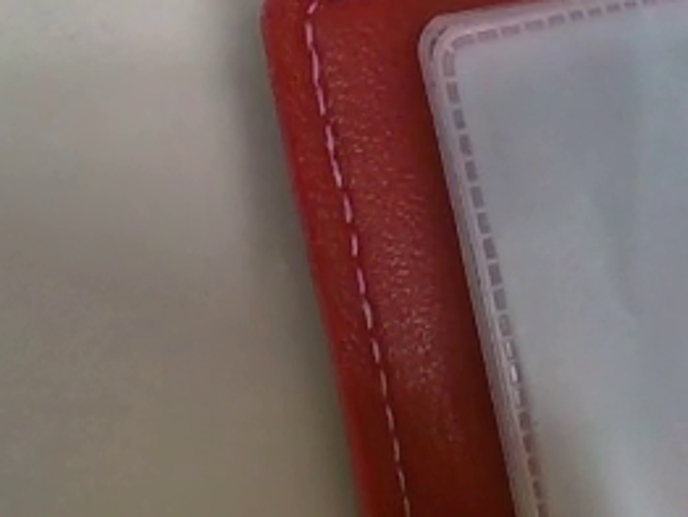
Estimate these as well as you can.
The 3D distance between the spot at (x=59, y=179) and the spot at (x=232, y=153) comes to 1.4 cm.
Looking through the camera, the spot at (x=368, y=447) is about 8.8 cm away.
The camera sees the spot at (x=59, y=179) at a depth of 8.5 cm.
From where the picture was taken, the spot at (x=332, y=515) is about 9.2 cm away.
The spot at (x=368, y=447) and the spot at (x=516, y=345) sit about 1.5 cm from each other.
